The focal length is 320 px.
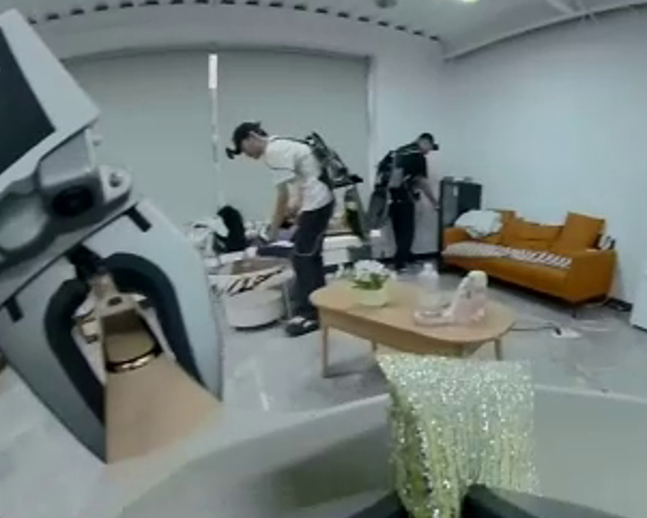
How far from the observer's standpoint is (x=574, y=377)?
1.322 m

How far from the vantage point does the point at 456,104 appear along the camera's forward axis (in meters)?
3.897

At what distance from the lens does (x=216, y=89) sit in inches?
142.30

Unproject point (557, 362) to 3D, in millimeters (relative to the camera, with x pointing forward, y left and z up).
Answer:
(1500, -1348, -575)

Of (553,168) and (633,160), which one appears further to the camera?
(553,168)

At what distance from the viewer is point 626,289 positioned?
6.604 feet

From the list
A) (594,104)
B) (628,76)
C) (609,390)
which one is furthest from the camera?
(594,104)

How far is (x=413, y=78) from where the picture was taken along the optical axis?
391.3cm

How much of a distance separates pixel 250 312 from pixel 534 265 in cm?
234.7

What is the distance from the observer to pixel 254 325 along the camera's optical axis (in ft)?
8.602

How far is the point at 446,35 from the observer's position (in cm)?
359.4

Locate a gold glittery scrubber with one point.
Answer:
[448,452]

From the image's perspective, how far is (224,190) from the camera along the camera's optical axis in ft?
12.598

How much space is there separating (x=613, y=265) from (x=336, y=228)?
311.2cm

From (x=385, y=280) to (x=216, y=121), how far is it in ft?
10.265

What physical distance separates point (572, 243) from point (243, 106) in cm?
368.9

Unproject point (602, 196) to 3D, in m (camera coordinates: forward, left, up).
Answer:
(2.205, -2.358, 0.691)

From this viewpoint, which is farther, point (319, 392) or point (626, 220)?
point (626, 220)
